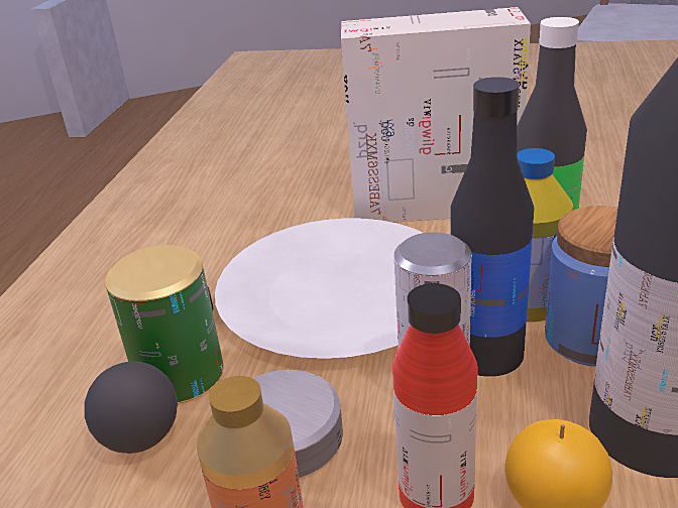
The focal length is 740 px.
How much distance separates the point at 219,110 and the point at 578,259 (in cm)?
74.0

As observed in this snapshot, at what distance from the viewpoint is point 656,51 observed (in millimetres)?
1219

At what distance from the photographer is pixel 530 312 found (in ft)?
2.109

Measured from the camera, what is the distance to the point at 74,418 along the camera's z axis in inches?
23.19

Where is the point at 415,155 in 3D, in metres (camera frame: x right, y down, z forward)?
(0.079, -0.102, 0.771)

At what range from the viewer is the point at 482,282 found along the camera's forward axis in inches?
21.54

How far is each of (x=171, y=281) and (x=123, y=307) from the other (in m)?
0.040

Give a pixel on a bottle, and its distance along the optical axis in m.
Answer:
[435, 403], 0.424 m

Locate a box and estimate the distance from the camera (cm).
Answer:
[422,103], 74.1 cm

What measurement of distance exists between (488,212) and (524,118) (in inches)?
6.53

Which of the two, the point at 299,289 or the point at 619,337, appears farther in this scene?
the point at 299,289

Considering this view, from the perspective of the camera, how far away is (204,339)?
578 mm

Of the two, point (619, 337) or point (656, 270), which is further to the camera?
point (619, 337)

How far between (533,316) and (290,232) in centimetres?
27.0

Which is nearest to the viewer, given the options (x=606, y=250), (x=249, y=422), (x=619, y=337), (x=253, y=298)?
(x=249, y=422)

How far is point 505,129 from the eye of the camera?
1.636 ft

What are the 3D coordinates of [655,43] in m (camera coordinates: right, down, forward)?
(0.532, -0.354, 1.254)

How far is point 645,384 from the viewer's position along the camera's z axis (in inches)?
18.34

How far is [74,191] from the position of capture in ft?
8.808
